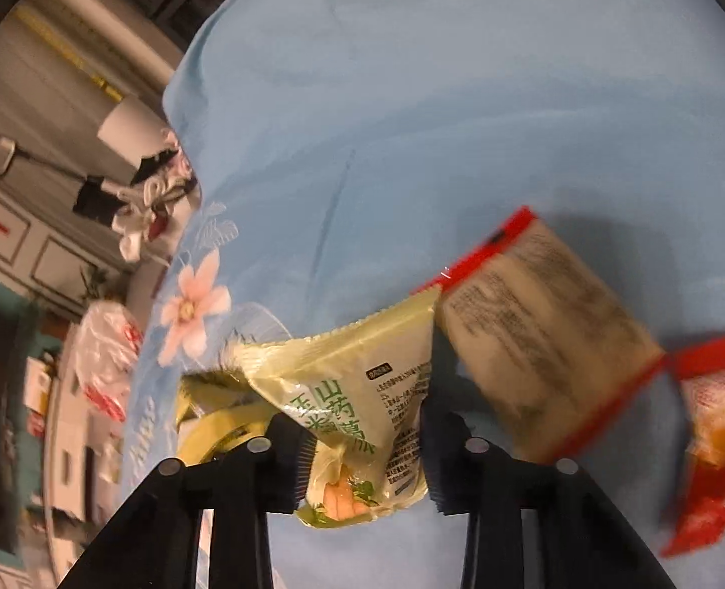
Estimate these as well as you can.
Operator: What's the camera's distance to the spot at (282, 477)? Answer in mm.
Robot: Around 70 mm.
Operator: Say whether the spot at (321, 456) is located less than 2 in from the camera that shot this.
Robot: nope
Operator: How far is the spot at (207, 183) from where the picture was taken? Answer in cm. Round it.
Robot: About 33 cm.
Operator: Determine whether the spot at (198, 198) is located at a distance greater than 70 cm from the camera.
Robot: nope
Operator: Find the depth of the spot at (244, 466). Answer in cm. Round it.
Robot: The camera is 7 cm from the spot at (244, 466).
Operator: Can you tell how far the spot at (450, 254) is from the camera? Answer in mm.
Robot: The spot at (450, 254) sits about 146 mm away.
